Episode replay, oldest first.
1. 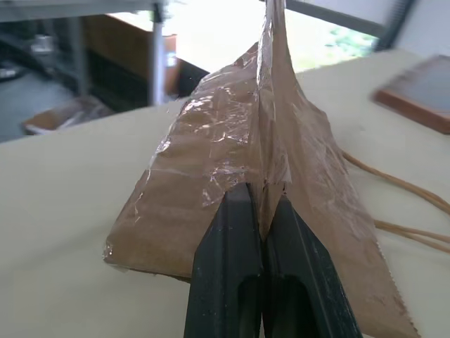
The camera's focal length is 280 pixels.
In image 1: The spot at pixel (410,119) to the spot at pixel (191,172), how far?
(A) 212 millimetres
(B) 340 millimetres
(B)
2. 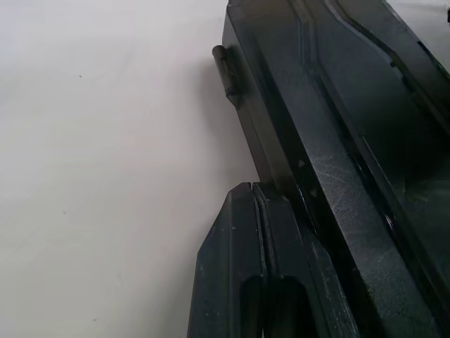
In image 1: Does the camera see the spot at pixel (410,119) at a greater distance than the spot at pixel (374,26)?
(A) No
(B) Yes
(A)
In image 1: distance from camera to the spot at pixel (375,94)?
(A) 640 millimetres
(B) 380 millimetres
(B)
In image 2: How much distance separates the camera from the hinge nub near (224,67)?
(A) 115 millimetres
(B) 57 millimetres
(A)
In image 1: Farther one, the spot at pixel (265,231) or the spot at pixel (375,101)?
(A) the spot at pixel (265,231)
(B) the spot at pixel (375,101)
(B)
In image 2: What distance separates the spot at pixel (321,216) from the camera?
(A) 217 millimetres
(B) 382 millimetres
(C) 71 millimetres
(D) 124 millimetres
(C)
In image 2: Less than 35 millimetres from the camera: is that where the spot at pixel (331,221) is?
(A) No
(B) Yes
(A)
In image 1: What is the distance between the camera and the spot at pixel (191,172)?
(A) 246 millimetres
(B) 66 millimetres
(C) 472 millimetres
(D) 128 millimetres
(D)
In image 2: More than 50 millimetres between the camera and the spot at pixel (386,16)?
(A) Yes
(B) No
(A)
